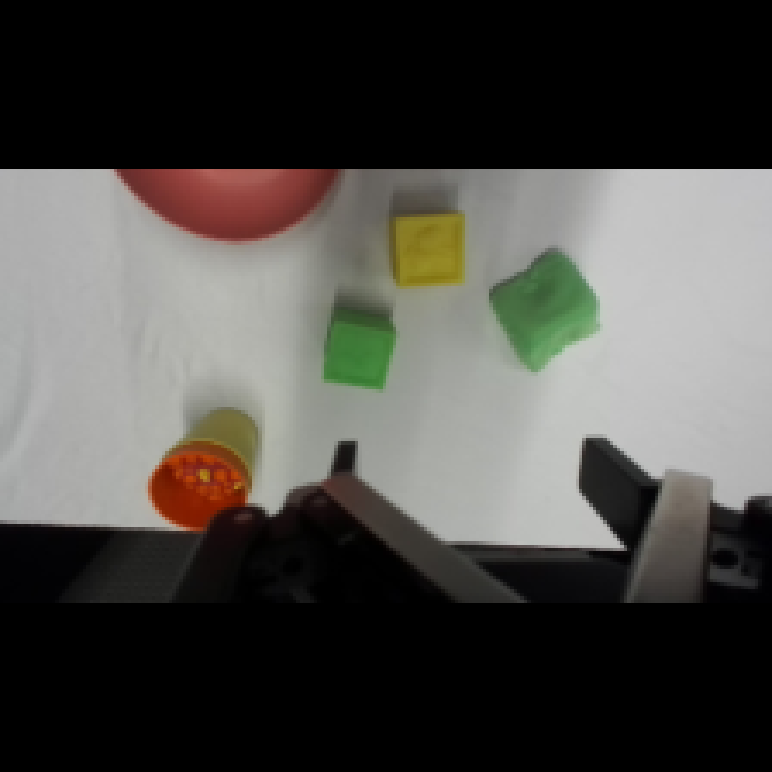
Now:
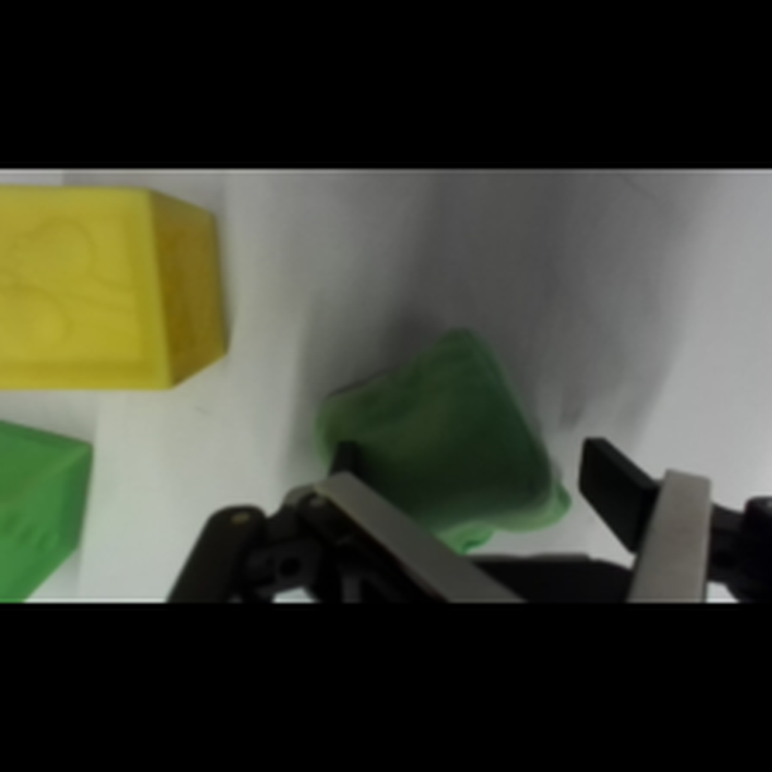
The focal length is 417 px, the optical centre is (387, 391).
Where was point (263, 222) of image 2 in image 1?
[470, 213]
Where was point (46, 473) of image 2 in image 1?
[392, 325]
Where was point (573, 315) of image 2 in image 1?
[598, 242]
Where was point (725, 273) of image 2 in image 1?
[663, 218]
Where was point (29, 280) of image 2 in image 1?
[421, 248]
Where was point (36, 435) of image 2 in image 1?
[373, 314]
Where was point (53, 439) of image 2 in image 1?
[379, 315]
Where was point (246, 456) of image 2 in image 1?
[456, 317]
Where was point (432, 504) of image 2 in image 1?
[550, 318]
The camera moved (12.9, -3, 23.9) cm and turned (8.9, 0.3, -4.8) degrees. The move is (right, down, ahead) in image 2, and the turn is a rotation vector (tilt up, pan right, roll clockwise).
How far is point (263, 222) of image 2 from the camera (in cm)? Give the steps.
In image 1: (470, 213)
Lens distortion: small
Corrected for the turn = (470, 213) rotated by (-8.9, -0.3, 4.8) degrees = (475, 292)
Shift in x = 475 − 263 = 212 px
Pixels from centre = 475 − 387 = 88 px
Depth = (focal length × move right − pixels from centre × move ahead) / shift = (417 × 12.9 − 88 × 23.9) / 212 = (5379.3 − 2103.2) / 212 = 3276.1 / 212 = 15.5 cm
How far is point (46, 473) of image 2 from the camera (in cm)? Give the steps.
In image 1: (392, 325)
Lens distortion: small
Corrected for the turn = (392, 325) rotated by (-8.9, -0.3, 4.8) degrees = (393, 391)
Shift in x = 393 − 46 = 347 px
Pixels from centre = 393 − 387 = 6 px
Depth = (focal length × move right − pixels from centre × move ahead) / shift = (417 × 12.9 − 6 × 23.9) / 347 = (5379.3 − 143.4) / 347 = 5235.9 / 347 = 15.1 cm
